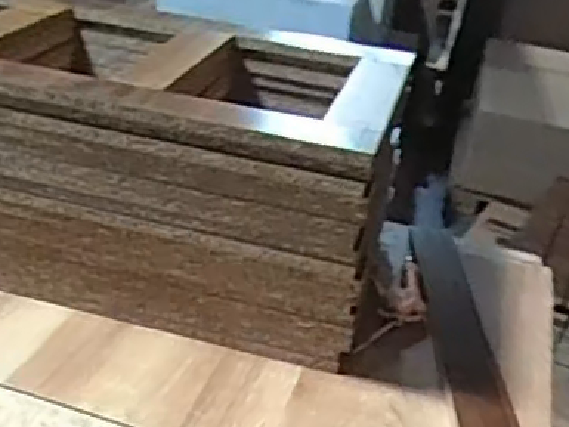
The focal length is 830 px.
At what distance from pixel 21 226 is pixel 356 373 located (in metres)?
0.407

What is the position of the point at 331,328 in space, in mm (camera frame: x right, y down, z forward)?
(50, 122, 883)

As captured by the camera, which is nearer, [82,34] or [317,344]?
[317,344]

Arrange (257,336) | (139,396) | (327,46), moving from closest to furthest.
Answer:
1. (139,396)
2. (257,336)
3. (327,46)

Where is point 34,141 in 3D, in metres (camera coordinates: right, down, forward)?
(-0.262, -0.076, 0.853)

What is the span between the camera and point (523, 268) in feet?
3.941

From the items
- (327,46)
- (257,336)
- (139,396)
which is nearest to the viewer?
(139,396)

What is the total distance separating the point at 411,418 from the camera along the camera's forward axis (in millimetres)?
860

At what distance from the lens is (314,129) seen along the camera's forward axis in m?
0.813

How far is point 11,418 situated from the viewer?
773mm

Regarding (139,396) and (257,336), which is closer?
(139,396)

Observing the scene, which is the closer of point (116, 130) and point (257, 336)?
point (116, 130)

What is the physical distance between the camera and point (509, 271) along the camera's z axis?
1.190m

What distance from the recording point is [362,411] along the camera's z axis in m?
0.859

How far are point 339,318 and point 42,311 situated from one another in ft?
1.134

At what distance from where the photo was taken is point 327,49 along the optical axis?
1.103m

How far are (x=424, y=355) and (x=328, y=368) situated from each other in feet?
0.403

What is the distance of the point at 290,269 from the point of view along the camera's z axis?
0.858m

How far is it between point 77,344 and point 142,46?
450 mm

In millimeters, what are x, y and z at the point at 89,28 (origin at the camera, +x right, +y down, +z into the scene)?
(-270, -256, 1134)

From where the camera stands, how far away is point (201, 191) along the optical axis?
841mm

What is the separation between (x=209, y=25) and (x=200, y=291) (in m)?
0.408

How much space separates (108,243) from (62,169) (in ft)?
0.307
